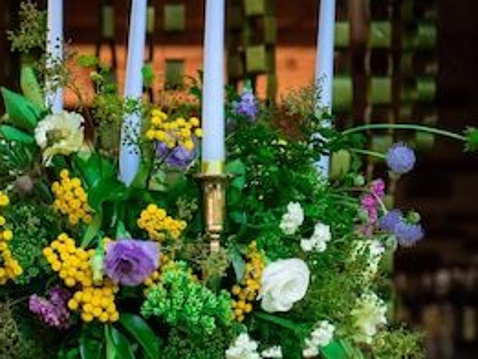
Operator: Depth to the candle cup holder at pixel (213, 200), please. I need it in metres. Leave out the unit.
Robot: 3.98
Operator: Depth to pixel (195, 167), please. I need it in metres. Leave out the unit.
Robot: 4.08
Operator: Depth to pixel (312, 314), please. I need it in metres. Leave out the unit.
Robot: 4.09
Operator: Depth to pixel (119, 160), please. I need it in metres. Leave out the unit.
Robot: 4.07
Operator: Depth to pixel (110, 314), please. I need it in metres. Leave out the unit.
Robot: 3.97
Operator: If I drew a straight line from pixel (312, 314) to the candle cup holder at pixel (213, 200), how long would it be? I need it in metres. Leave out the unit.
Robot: 0.27
